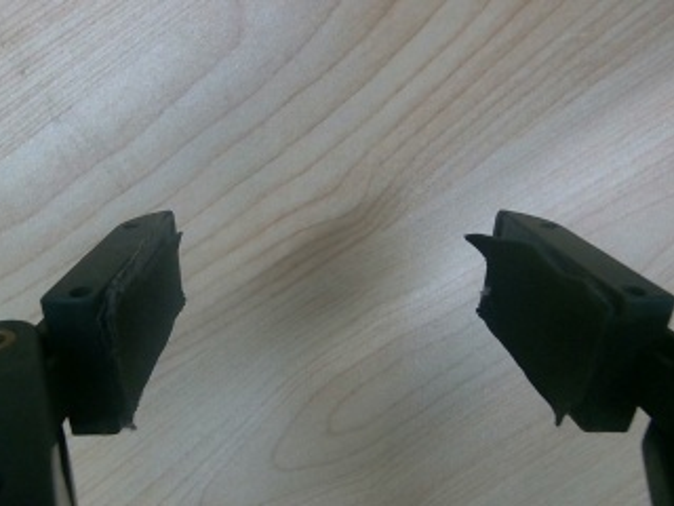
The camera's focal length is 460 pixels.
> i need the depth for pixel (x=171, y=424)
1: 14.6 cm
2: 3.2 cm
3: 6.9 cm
1: 14.6 cm
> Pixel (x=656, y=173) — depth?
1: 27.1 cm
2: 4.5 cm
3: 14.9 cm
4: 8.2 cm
3: 14.9 cm
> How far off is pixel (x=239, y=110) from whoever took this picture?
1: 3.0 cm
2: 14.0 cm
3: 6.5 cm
2: 14.0 cm
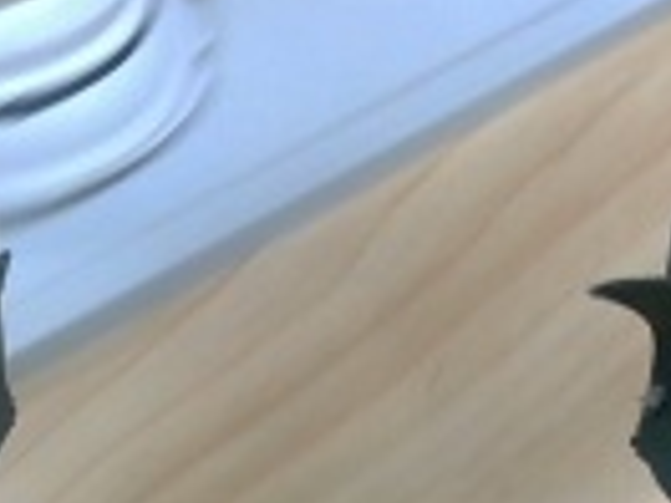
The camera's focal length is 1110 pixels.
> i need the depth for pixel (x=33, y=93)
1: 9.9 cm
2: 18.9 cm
2: 18.9 cm
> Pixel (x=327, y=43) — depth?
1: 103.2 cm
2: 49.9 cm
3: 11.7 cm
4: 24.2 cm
4: 24.2 cm
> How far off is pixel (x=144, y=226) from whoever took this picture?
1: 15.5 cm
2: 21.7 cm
2: 21.7 cm
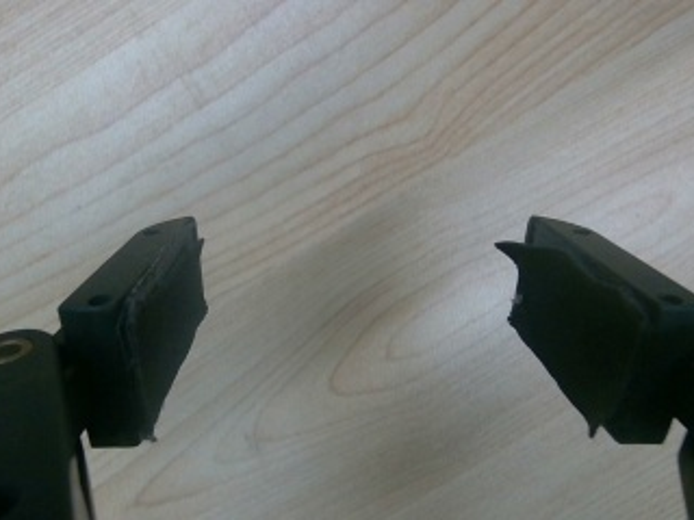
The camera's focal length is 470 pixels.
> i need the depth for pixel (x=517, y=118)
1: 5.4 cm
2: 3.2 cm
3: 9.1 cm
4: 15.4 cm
4: 15.4 cm
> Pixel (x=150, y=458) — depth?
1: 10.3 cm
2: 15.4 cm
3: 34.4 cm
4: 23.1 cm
2: 15.4 cm
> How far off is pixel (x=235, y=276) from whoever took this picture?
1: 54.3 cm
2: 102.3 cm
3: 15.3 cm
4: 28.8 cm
3: 15.3 cm
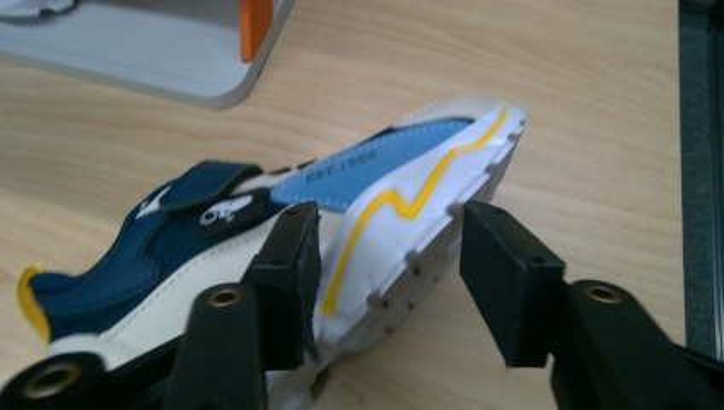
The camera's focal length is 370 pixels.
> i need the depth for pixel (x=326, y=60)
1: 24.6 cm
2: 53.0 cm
1: 24.6 cm
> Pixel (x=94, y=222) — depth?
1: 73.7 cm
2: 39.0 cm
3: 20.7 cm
3: 20.7 cm
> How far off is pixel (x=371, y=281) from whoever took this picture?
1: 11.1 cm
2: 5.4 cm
1: 11.1 cm
